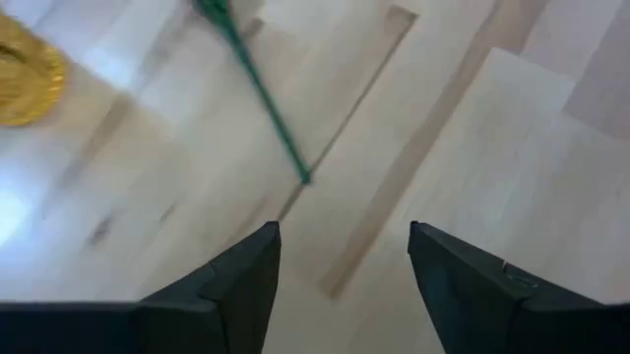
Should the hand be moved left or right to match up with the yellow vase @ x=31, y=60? left
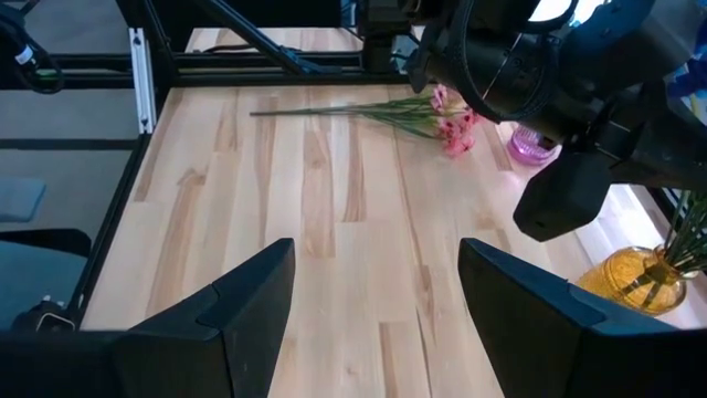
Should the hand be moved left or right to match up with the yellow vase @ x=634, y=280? right
